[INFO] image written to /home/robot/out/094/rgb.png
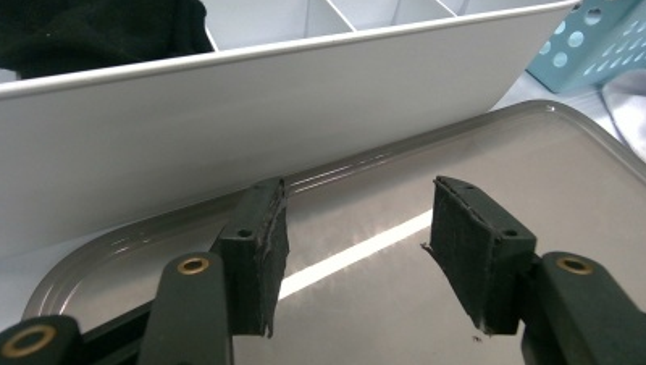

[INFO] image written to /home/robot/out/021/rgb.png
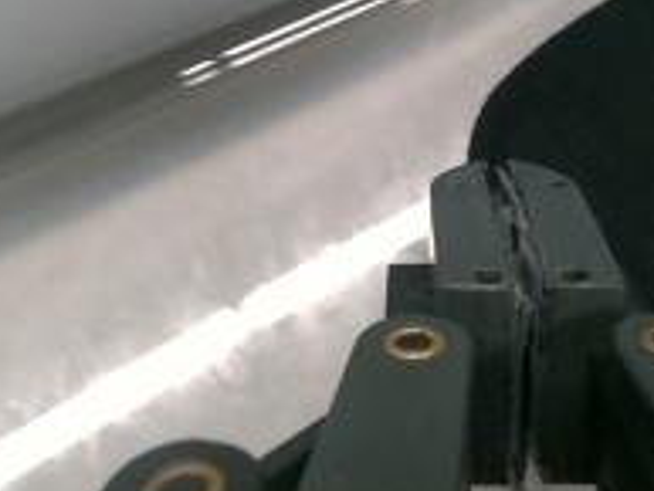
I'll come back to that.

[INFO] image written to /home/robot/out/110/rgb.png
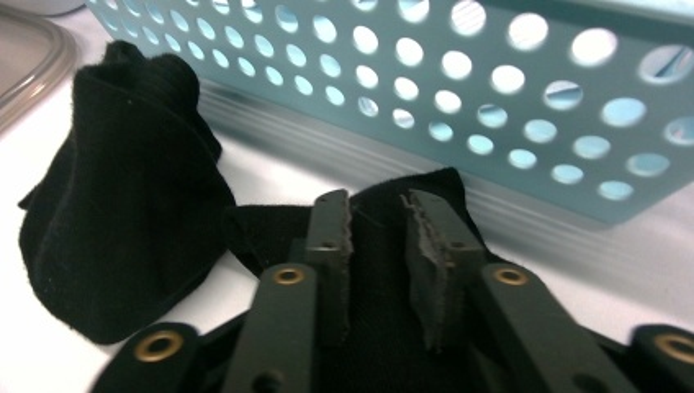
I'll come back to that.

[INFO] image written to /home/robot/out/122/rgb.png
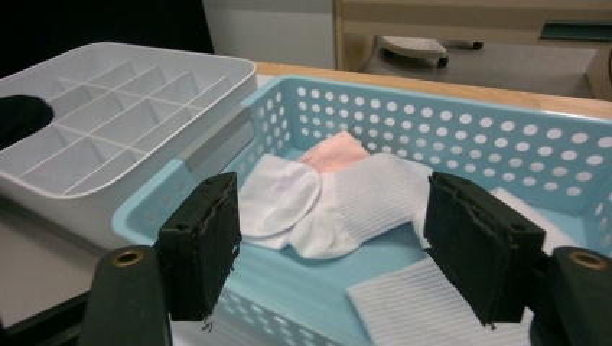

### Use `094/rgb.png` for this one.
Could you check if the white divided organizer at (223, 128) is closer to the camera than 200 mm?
Yes

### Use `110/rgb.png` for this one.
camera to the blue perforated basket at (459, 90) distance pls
112 mm

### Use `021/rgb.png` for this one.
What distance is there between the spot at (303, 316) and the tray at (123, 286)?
31 mm

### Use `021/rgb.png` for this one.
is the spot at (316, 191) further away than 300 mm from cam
No

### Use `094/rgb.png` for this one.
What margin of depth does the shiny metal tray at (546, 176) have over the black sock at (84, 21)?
91 mm

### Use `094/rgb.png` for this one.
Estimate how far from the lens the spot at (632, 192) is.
200 mm

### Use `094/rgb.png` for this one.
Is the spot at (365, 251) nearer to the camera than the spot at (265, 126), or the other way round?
The spot at (265, 126)

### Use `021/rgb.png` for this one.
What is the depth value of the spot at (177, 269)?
132 mm

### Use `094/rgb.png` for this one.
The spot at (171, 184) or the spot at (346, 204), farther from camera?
The spot at (346, 204)

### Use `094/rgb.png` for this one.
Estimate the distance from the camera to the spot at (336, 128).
150 mm

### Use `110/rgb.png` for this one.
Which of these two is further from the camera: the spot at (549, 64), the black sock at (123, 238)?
The black sock at (123, 238)

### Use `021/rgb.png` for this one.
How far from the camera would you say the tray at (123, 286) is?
131 mm

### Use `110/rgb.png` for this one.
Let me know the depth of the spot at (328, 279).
78 mm

